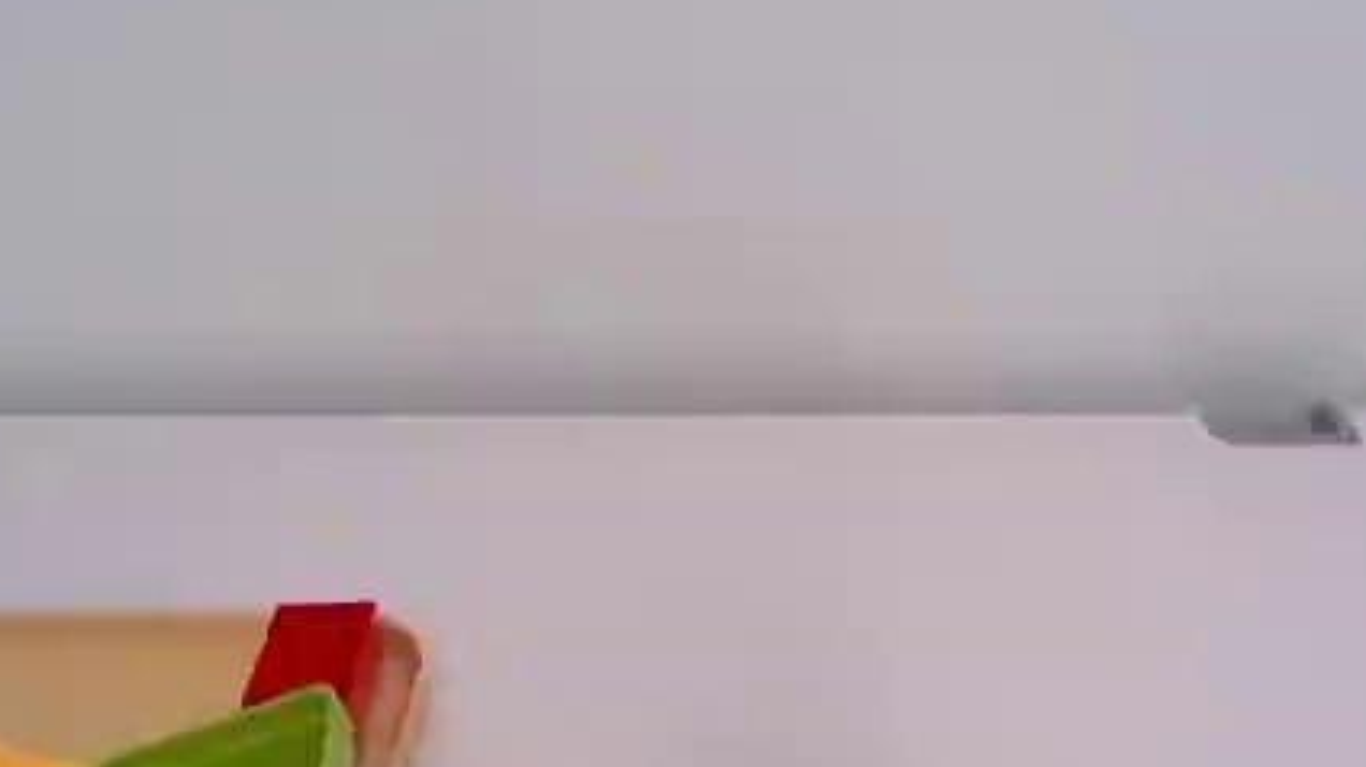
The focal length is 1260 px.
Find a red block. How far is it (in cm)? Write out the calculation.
Location: (317, 646)
Opposite edges: (266, 643), (379, 671)
Size in pixels = √((379 - 266)² + (671 - 643)²) = 116 px
Real size ≈ 3.5 cm
Distance from the camera = focal length · real size / size in pixels = 1260 · 3.5 / 116 = 38.0 cm
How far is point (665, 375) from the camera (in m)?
0.58
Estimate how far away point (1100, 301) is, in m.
0.57
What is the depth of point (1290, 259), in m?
0.57
